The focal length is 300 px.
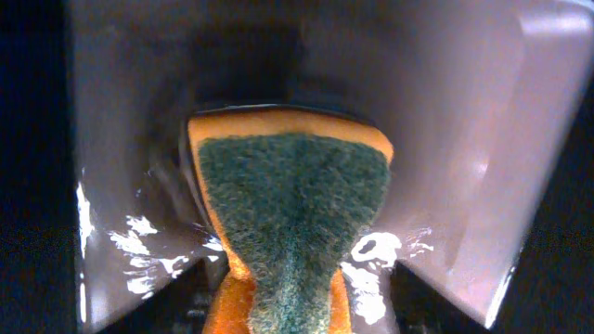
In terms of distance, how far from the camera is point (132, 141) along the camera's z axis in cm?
9.3

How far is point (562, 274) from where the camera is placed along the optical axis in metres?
0.117

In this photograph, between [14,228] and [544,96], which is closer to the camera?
[14,228]

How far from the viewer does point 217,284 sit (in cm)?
9.6

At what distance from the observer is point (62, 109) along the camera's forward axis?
86mm

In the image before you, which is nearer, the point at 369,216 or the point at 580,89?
the point at 369,216

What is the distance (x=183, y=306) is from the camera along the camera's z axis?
7.0cm

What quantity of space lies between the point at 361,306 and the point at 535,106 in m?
0.105

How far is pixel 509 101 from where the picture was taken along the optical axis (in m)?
0.111

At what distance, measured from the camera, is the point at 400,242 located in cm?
12.1

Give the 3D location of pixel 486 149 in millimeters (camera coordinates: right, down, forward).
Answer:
(72, -7, 115)

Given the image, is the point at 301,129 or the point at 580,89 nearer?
the point at 301,129

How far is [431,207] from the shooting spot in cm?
11.9

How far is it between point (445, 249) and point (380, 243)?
3.0 cm

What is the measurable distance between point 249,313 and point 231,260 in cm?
1.6

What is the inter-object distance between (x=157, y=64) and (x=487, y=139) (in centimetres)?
11.8

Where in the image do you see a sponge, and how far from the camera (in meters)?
[292, 204], 0.081 meters

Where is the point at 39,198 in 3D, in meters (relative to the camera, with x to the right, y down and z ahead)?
(-0.079, 0.009, 0.091)
